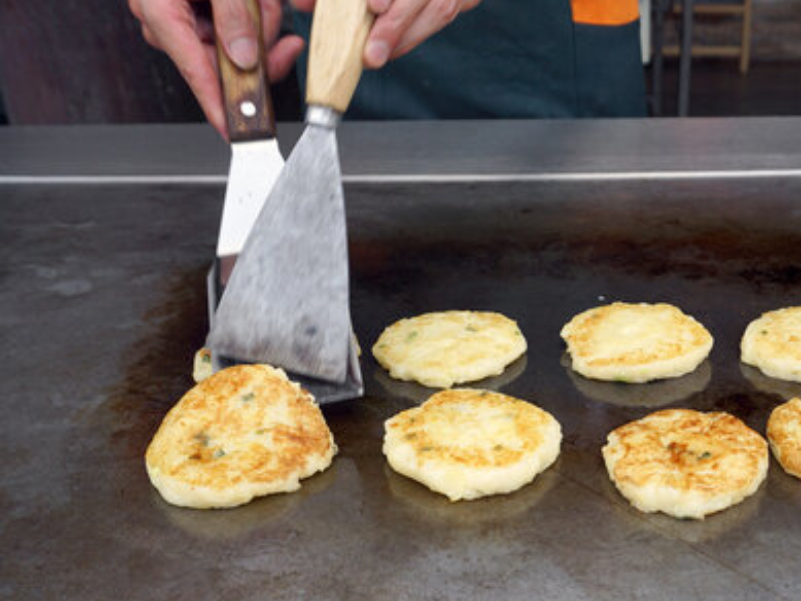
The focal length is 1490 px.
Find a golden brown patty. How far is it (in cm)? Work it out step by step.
Pixel: (237, 439)
Edges: (147, 468), (320, 414)
Span in pixels = sqrt((320 - 147)**2 + (468 - 414)**2) = 181 px
Real span ~ 8.3 cm
Depth = focal length * real span / span in pixels = 1490 * 8.3 / 181 = 68.3 cm
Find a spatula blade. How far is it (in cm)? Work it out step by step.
Pixel: (293, 272)
Edges: (276, 365), (320, 126)
Span in pixels = sqrt((320 - 276)**2 + (365 - 126)**2) = 243 px
Real span ~ 11.6 cm
Depth = focal length * real span / span in pixels = 1490 * 11.6 / 243 = 71.1 cm
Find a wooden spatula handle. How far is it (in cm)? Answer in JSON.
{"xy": [248, 83], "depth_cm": 77.3}
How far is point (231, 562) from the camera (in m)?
0.632
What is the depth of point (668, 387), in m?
0.759
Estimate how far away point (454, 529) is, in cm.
65.2
